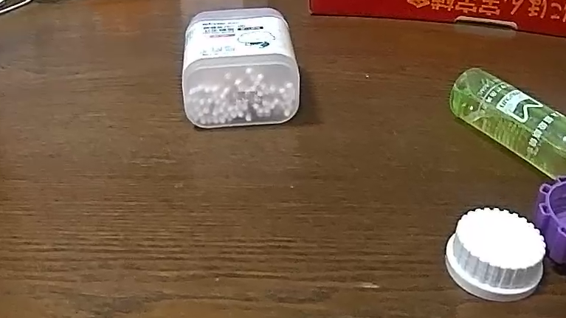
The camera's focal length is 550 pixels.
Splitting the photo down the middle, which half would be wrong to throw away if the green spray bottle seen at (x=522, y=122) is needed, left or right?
right
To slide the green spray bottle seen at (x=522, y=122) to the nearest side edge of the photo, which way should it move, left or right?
right
